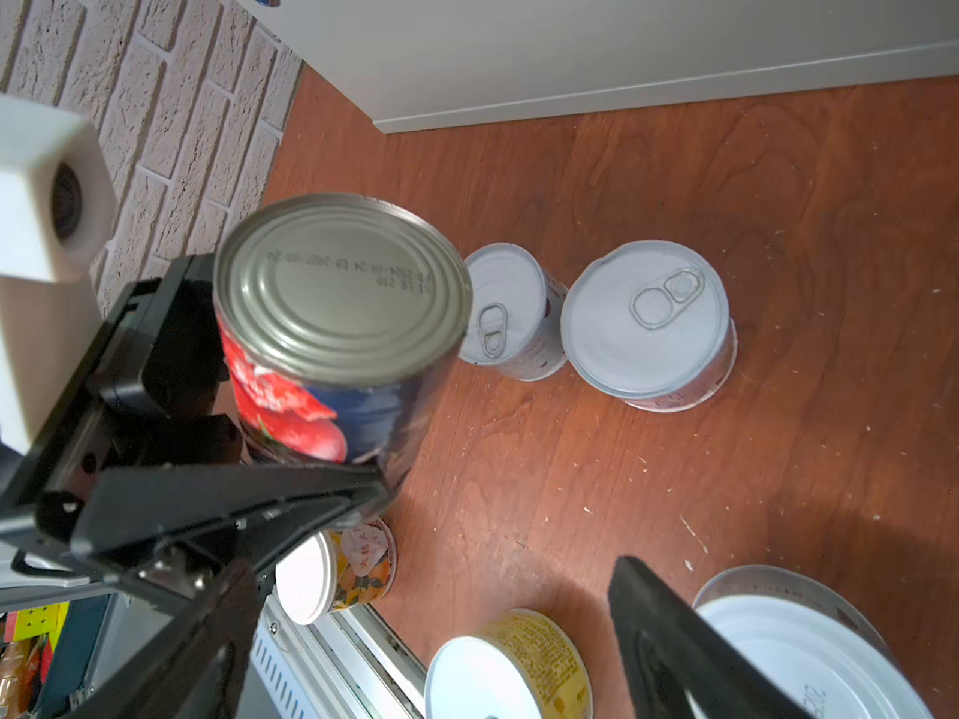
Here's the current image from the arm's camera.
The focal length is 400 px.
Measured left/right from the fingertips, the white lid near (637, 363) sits 10.2cm right.
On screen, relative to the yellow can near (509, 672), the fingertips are higher.
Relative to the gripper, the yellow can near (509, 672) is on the right.
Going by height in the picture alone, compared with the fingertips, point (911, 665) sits lower.
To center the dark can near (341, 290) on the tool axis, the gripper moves 2.3cm left and 5.1cm up.
